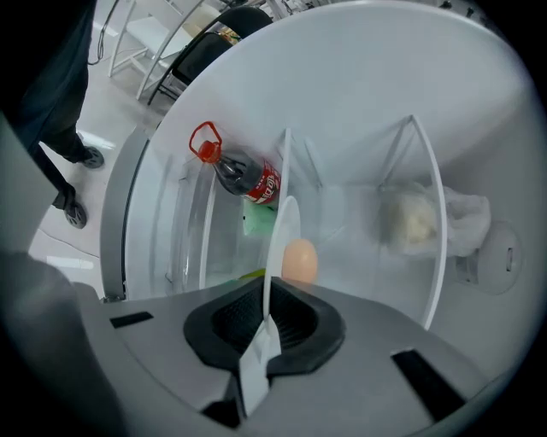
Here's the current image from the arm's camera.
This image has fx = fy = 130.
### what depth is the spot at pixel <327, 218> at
0.412 metres

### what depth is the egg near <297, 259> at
0.132 metres

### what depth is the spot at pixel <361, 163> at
0.262 metres

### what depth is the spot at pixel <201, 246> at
0.250 metres

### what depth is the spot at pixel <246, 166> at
0.239 metres

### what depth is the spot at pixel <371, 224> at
0.350 metres

